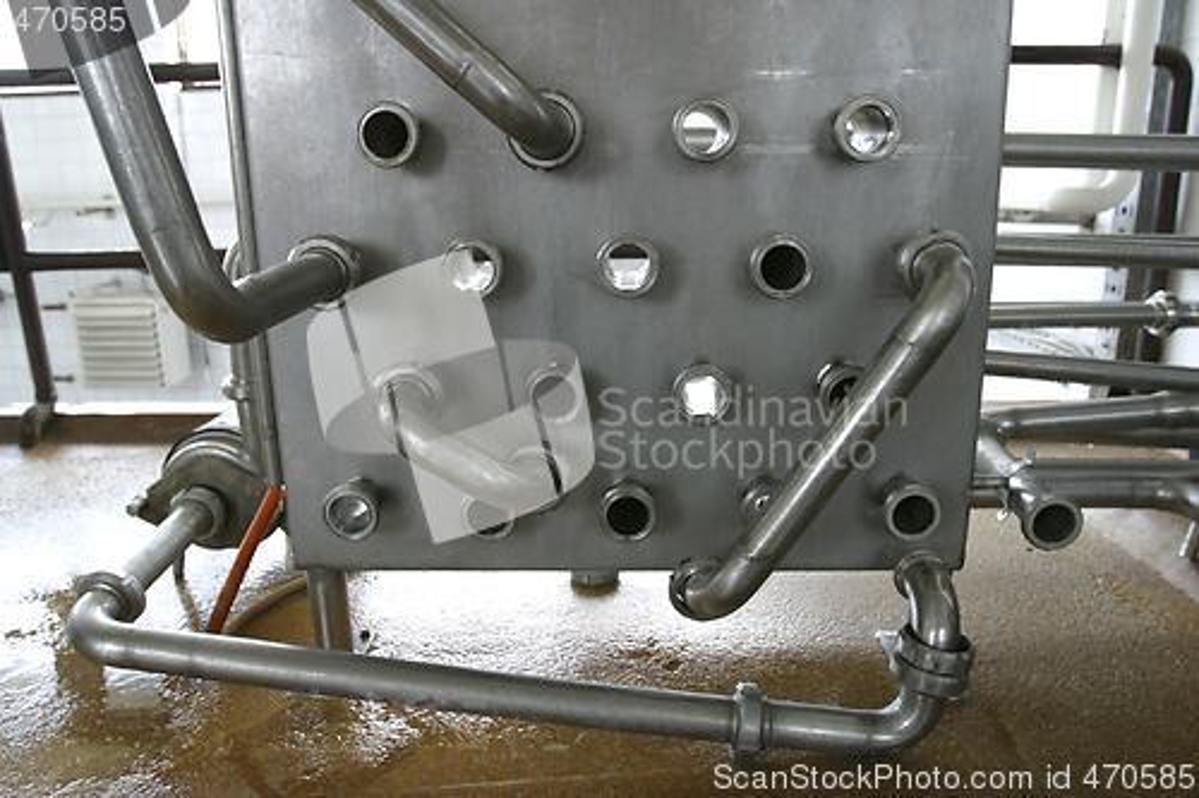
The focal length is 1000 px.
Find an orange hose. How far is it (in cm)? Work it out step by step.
Location: (245, 557)
Opposite edges: (209, 633), (276, 487)
Size in the image = √((276 − 209)² + (633 − 487)²) = 161 px
Physical size ≈ 22.8 cm
Depth = focal length × physical size ÷ size in the image = 1000 × 22.8 ÷ 161 = 141.6 cm
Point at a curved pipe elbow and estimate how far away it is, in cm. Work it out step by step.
Location: (847, 430)
Opposite edges: (703, 617), (967, 252)
Size in the image = √((967 − 703)² + (617 − 252)²) = 450 px
Physical size ≈ 46.4 cm
Depth = focal length × physical size ÷ size in the image = 1000 × 46.4 ÷ 450 = 103.1 cm
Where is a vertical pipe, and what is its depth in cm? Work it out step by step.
Location: (329, 609)
Opposite edges: (322, 569), (339, 650)
Size in the image = √((339 − 322)² + (650 − 569)²) = 83 px
Physical size ≈ 11.0 cm
Depth = focal length × physical size ÷ size in the image = 1000 × 11.0 ÷ 83 = 132.5 cm
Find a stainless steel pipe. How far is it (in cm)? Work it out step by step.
Location: (528, 696)
Opposite edges: (68, 631), (953, 696)
Size in the image = √((953 − 68)² + (696 − 631)²) = 887 px
Physical size ≈ 103.9 cm
Depth = focal length × physical size ÷ size in the image = 1000 × 103.9 ÷ 887 = 117.1 cm
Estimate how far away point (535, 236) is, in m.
1.134
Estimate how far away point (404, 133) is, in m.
1.129
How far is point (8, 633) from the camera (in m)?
1.571
